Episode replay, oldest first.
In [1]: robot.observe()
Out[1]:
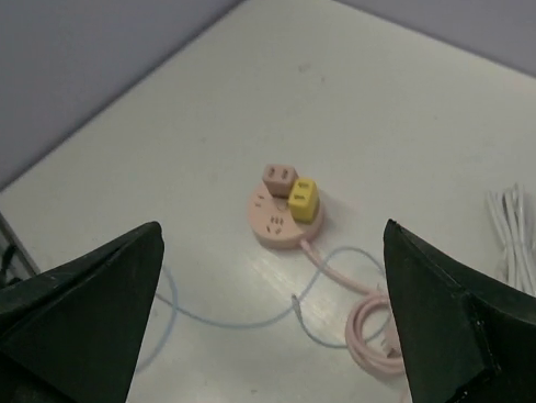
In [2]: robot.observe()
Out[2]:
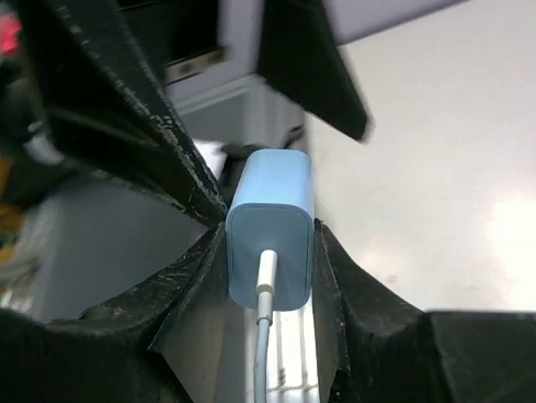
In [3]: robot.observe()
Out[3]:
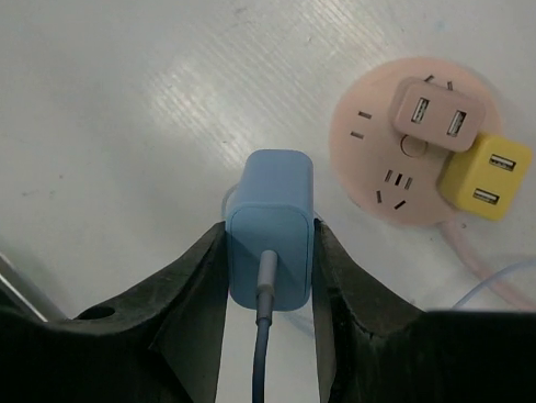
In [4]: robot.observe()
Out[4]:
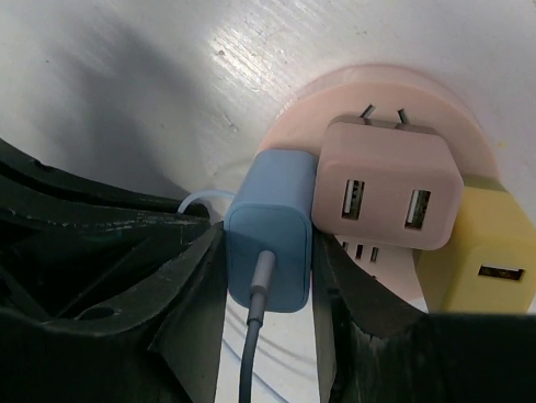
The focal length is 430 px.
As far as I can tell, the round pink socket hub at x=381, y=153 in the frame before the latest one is 25.5 centimetres from the camera.
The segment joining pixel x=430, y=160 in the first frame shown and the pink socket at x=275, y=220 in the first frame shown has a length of 23.0 centimetres.
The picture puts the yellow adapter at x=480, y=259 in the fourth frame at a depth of 12.4 centimetres.
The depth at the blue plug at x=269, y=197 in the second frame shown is 13.2 centimetres.
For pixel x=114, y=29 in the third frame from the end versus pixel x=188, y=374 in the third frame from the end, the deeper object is pixel x=114, y=29 in the third frame from the end.
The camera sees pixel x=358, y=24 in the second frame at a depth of 65.7 centimetres.
